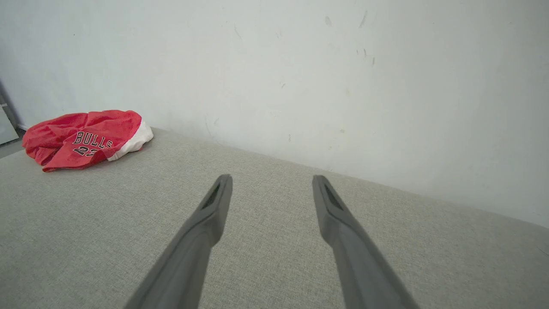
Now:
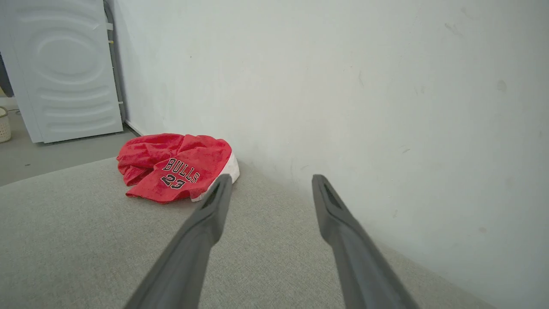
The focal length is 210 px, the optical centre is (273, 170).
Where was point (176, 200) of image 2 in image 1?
[93, 163]
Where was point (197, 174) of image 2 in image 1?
[110, 142]
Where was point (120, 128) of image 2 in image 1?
[14, 136]
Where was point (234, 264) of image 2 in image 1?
[155, 189]
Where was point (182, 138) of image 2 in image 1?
[86, 116]
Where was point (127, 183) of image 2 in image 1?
[40, 163]
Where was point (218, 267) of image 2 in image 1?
[141, 193]
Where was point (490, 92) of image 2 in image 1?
[321, 26]
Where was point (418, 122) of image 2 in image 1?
[284, 60]
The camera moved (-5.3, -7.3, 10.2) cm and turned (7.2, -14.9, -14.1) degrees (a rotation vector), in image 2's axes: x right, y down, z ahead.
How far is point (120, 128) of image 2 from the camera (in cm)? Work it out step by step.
In image 1: (14, 136)
Lens distortion: too large to triangulate
Depth by eye ≈ 142.9 cm
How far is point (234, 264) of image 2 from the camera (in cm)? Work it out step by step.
In image 1: (155, 189)
Lens distortion: small
With the camera's turn undone = (155, 189) rotated by (-7.2, 14.9, 14.1) degrees = (214, 192)
Parallax in y = 192 − 264 = -72 px
Pixels from centre = 192 − 170 = 22 px
Depth = (focal length × move down − pixels from centre × move ahead) / parallax = (210 × (-7.3) − 22 × 10.2) / (-72) = (-1533 − 224.4) / (-72) = -1757.4 / (-72) = 24.4 cm
